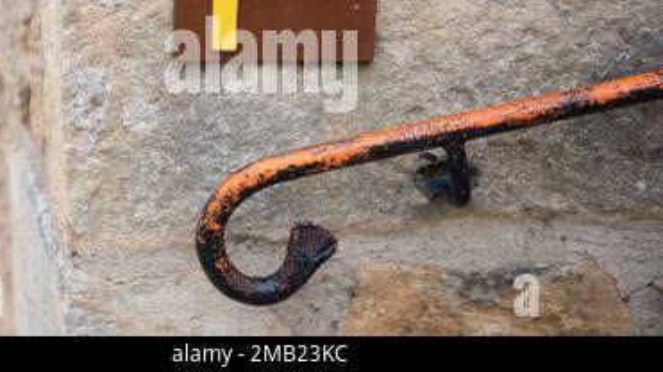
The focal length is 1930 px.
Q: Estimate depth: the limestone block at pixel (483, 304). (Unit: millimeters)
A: approximately 1731 mm
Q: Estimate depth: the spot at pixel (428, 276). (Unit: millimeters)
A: approximately 1723 mm
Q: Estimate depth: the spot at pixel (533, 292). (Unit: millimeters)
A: approximately 1732 mm
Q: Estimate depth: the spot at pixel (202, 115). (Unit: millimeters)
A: approximately 1649 mm
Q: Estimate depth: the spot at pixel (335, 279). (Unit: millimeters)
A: approximately 1718 mm
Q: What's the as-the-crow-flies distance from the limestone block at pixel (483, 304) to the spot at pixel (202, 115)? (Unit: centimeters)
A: approximately 31.3 cm
